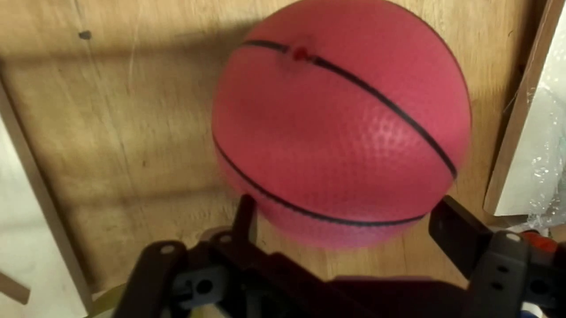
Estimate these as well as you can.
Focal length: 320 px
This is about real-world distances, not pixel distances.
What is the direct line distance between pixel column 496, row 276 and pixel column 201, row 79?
17 cm

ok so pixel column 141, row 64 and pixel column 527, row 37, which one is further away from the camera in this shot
Pixel column 527, row 37

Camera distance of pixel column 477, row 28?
23 cm

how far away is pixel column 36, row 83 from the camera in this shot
17 cm

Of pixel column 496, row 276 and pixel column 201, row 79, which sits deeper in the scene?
Pixel column 201, row 79

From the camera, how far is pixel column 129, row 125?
19 cm

